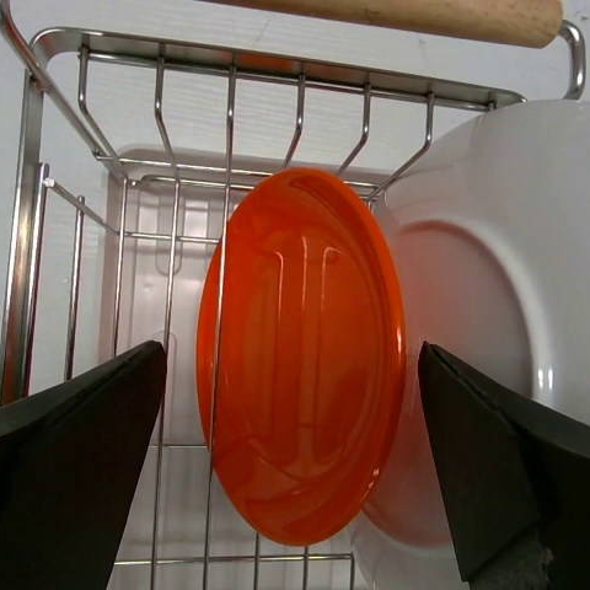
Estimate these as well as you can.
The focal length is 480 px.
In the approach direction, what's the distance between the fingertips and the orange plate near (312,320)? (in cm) ~3.5 centimetres
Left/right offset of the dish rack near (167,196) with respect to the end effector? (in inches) 3.1 inches left
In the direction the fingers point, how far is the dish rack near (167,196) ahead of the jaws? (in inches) ~5.8 inches
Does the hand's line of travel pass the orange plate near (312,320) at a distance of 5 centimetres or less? yes
